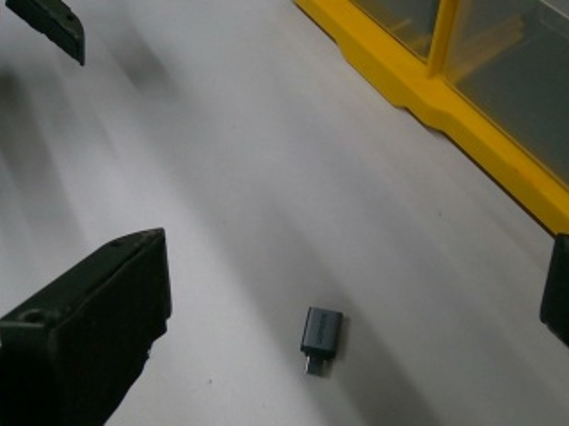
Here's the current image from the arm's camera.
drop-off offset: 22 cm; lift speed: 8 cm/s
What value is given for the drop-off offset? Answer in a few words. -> 22 cm
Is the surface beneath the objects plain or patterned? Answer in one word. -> Plain
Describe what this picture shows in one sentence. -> A small dark adapter with a metal plug lies on a pale surface between black gripper fingers, with part of a yellow-framed object with clear panels at the upper right.
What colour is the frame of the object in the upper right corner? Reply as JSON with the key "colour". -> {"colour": "yellow"}
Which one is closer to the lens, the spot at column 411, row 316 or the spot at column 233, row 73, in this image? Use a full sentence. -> Of the spot at column 411, row 316 and the spot at column 233, row 73, the lower depth value goes to the spot at column 411, row 316.
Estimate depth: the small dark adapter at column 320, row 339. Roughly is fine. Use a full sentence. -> The scene depth at the small dark adapter at column 320, row 339 is 16 centimetres.
